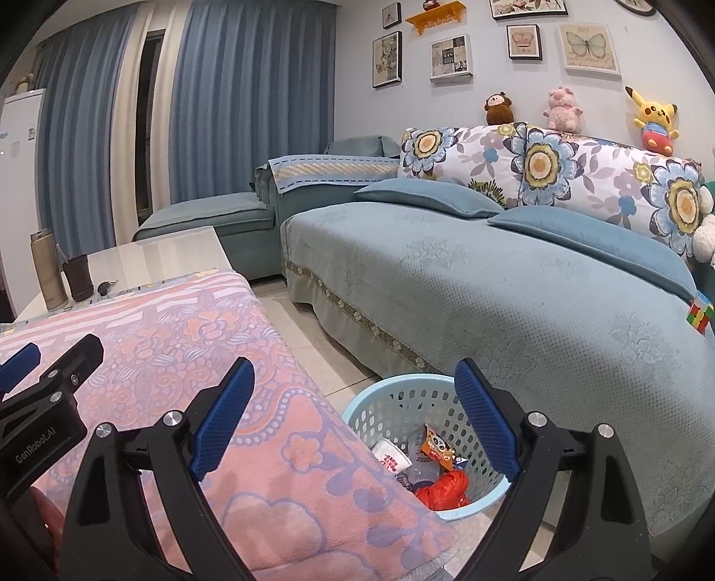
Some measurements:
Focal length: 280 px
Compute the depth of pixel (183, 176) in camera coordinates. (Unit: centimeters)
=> approx. 175.1 centimeters
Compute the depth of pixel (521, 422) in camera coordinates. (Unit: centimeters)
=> approx. 6.5 centimeters
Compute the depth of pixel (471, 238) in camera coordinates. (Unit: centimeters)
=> approx. 61.4 centimeters
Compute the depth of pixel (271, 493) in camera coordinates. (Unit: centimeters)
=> approx. 13.5 centimeters
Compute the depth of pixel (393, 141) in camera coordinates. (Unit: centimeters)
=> approx. 167.2 centimeters
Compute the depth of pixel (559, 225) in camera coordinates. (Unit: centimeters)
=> approx. 57.1 centimeters
